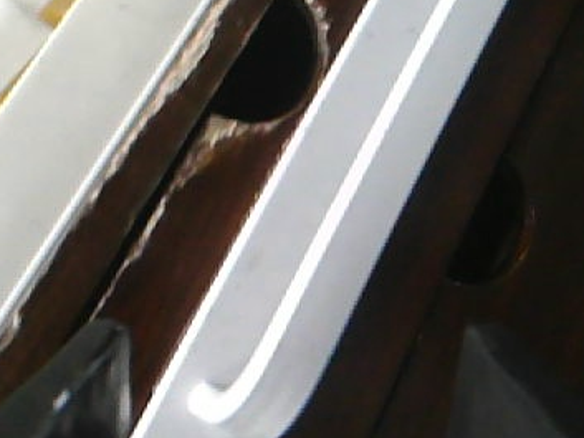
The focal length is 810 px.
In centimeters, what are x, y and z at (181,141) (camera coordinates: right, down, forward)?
(-2.7, -1.9, 19.8)

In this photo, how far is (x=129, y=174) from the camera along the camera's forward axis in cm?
19.4

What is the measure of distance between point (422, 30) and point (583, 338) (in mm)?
103

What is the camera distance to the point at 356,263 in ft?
0.630

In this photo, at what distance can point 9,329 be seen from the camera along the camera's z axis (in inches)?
7.20

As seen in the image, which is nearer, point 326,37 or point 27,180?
point 27,180

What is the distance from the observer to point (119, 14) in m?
0.200

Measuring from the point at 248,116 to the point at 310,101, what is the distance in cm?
1.7

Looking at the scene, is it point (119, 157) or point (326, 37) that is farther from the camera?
point (326, 37)

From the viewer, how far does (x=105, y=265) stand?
7.56 inches

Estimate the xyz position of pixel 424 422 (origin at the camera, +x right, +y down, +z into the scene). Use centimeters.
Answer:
(3.6, 5.4, 22.6)

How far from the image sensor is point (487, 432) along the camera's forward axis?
0.101 m

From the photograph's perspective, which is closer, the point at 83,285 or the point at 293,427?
the point at 83,285

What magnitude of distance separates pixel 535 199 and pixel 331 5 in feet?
0.269

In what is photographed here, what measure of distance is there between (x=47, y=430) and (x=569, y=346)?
7.48 inches

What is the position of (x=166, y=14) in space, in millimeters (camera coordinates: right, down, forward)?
(-32, -52, 204)

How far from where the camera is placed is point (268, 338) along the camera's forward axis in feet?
0.604

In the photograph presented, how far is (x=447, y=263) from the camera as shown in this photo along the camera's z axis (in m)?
0.228

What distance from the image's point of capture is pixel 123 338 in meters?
0.109

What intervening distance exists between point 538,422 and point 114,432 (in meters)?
0.052

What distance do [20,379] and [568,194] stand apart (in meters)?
0.158
